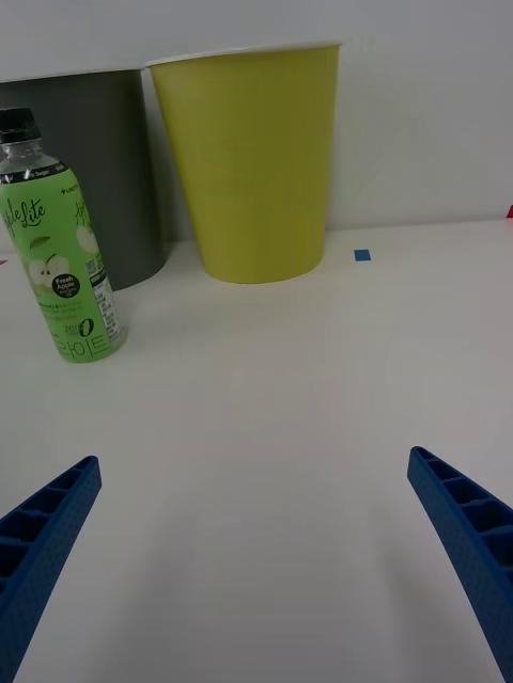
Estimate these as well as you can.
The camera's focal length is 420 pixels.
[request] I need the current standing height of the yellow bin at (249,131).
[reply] 22.7 centimetres
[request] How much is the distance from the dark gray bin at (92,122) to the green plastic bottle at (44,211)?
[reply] 16.3 centimetres
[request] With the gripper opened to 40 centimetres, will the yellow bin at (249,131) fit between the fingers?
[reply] yep
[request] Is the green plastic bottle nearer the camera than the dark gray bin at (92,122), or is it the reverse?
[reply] the green plastic bottle
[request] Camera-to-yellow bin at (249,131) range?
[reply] 40.0 centimetres
